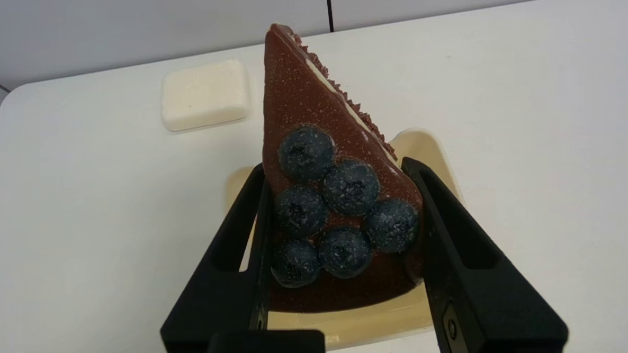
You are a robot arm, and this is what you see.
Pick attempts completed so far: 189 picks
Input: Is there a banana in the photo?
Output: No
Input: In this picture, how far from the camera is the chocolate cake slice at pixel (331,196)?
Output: about 10.7 cm
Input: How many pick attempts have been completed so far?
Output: 189 picks
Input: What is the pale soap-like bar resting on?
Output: A white surface
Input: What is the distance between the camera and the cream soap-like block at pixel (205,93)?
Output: about 34.0 cm
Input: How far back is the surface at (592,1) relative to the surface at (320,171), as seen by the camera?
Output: about 24.7 cm
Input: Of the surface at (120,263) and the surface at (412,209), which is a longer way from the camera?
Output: the surface at (120,263)
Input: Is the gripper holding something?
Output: Yes
